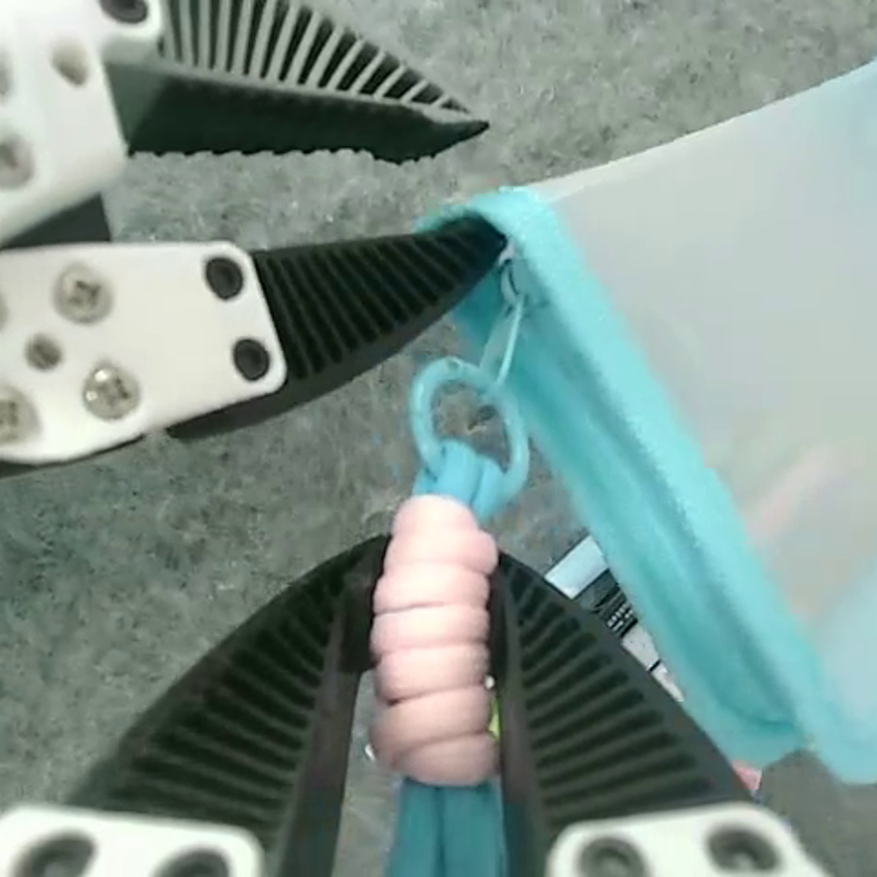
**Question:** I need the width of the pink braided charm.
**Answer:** A grasp on the pink braided charm requires a jaw opening of about 1.6 cm.

